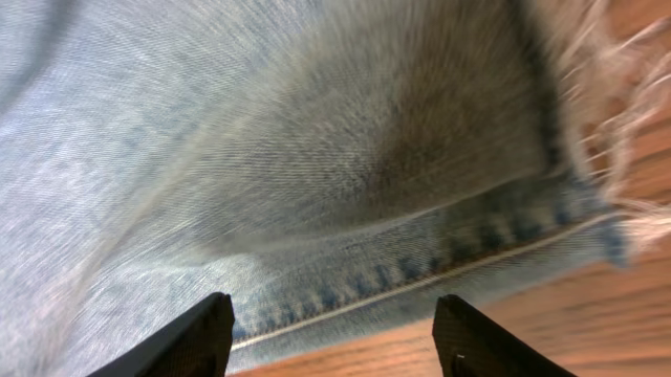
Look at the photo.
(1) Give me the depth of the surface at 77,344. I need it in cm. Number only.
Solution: 17.3
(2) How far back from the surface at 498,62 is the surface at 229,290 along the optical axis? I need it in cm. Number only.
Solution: 5.0
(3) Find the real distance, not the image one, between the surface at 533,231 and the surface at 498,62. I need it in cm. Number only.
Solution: 5.1
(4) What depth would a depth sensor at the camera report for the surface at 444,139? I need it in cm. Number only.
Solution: 9.7
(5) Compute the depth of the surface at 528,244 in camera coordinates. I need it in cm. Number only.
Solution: 10.3
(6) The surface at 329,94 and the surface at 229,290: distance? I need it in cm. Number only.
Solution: 8.8
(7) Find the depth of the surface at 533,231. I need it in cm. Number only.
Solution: 10.1
